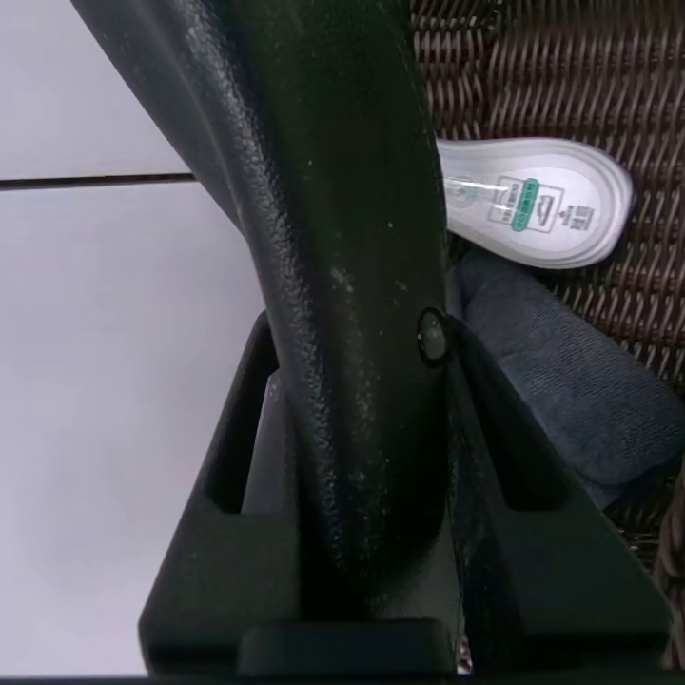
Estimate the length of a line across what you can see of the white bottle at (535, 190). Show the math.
Actual size ≈ 4.8 cm
Endpoints: (535, 138), (535, 266)
Apparent size = 266 − 138 = 128 px
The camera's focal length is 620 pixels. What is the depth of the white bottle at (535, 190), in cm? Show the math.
Depth = focal length × actual size ÷ apparent size = 620 × 4.8 ÷ 128 = 23.2 cm
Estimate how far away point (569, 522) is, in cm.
7.2
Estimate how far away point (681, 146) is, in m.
0.233
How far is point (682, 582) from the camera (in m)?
0.168
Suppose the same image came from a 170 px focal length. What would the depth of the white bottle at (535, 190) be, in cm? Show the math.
Depth = focal length × actual size ÷ apparent size = 170 × 4.8 ÷ 128 = 6.4 cm
